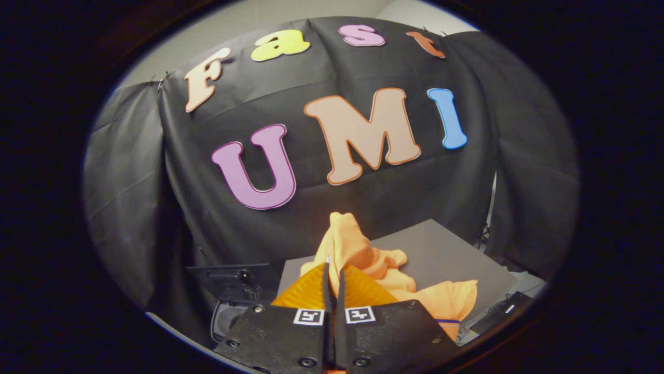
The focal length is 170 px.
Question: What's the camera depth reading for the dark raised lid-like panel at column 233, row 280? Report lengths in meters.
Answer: about 0.348 meters

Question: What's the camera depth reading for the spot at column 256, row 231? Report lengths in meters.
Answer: about 0.581 meters

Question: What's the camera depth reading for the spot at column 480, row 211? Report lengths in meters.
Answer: about 0.659 meters

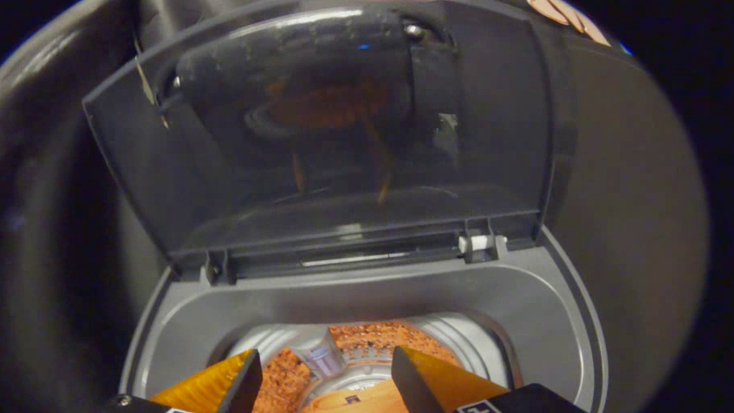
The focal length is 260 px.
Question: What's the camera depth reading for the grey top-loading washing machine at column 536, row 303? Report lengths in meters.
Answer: about 0.165 meters

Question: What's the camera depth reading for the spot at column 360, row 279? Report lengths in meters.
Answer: about 0.203 meters

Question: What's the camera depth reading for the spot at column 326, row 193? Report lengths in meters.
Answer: about 0.192 meters

